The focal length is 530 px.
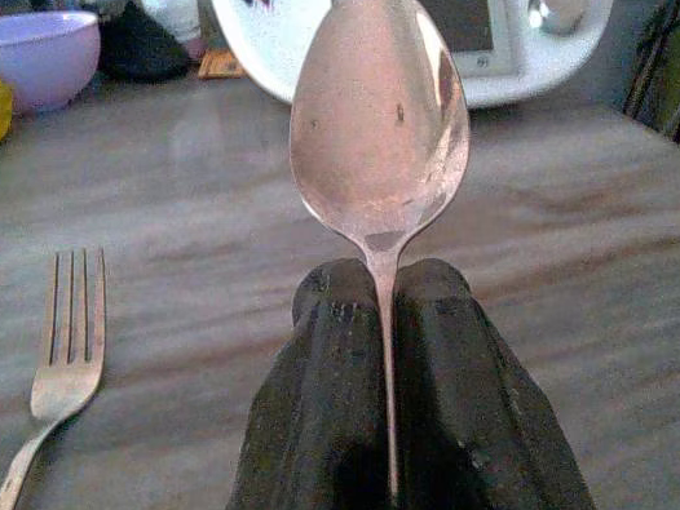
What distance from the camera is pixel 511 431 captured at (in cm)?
6.1

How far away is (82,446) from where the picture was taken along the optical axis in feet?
0.508

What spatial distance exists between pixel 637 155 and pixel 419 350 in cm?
29.7

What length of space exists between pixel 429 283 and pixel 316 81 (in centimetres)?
6.2

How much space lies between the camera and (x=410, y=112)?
11.7 cm

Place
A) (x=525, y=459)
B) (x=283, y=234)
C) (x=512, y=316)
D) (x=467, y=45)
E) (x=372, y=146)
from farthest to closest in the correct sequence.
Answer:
(x=467, y=45) > (x=283, y=234) > (x=512, y=316) > (x=372, y=146) > (x=525, y=459)

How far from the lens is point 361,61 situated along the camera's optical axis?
4.75 inches

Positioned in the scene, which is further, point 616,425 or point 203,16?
point 203,16

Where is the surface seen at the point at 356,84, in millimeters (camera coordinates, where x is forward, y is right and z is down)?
(120, 4, -39)

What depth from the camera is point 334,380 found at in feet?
0.211

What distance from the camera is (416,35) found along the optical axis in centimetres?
12.3

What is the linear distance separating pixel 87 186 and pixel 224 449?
0.218 meters

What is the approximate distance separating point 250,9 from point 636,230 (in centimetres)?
26.6

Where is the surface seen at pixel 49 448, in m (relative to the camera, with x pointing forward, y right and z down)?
(0.154, -0.087, 0.058)

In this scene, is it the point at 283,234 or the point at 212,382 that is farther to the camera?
the point at 283,234

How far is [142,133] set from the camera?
37.8cm

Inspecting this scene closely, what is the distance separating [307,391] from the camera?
6.4 cm

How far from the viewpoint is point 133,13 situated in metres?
0.472

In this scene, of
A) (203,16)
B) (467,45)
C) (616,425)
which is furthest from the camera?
(203,16)

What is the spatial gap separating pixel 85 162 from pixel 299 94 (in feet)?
0.876

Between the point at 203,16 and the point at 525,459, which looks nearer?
the point at 525,459

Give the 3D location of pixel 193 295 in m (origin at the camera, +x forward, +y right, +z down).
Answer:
(0.215, -0.061, 0.017)

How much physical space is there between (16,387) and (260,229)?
123 millimetres
